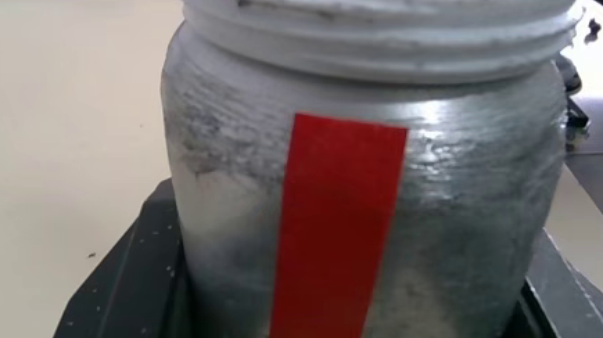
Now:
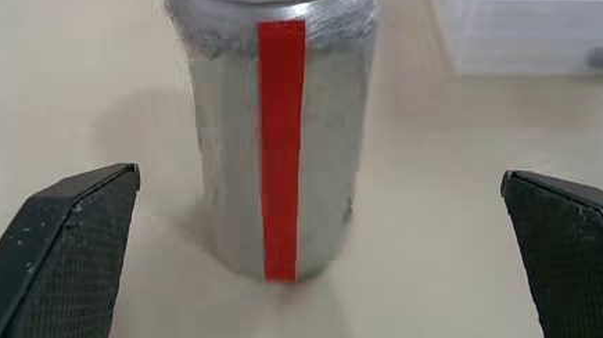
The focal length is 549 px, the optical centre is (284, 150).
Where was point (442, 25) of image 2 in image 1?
hidden
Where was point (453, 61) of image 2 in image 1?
hidden
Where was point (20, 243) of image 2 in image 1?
on the gripper
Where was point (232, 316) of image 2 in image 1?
out of view
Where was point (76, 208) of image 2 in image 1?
on the gripper
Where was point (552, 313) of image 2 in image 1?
on the gripper
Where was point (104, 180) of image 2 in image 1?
on the gripper
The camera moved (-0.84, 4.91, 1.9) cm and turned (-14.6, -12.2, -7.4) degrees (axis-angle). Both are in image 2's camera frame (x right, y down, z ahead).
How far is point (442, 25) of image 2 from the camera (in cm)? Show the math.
Match in image 1: hidden, so can't triangulate
Estimated depth ≈ 26.4 cm
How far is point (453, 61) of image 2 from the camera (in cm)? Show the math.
Match in image 1: hidden, so can't triangulate
Estimated depth ≈ 24.4 cm
